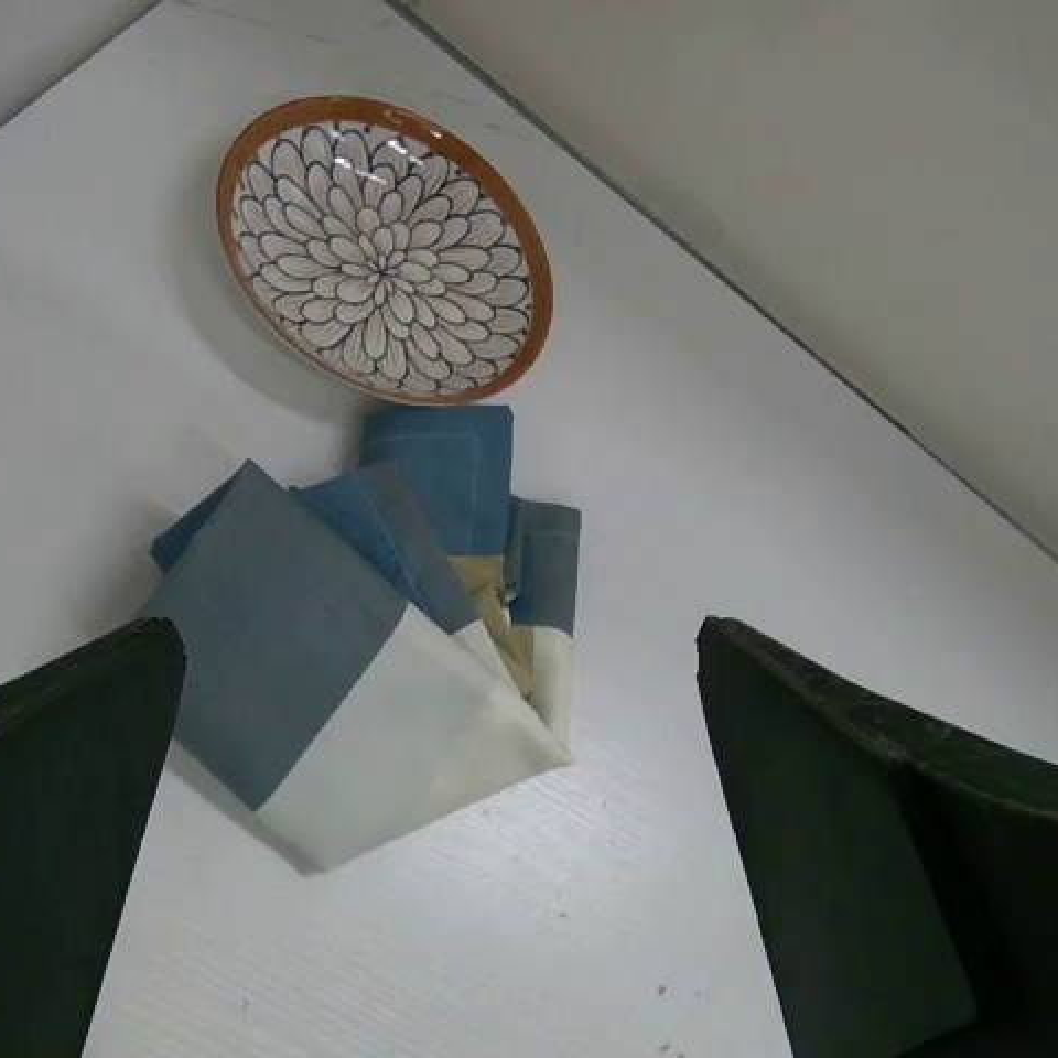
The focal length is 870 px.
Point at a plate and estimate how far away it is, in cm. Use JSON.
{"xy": [386, 250], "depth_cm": 51.8}
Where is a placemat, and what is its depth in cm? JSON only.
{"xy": [364, 651], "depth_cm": 38.4}
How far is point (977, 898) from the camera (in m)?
0.069
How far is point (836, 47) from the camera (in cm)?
53.1
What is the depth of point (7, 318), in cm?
41.0
